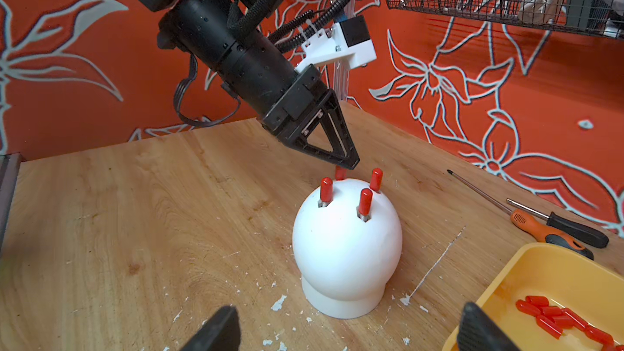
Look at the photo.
The gripper's remaining advance to be level with the white dome @ (346, 242) is 6 inches.
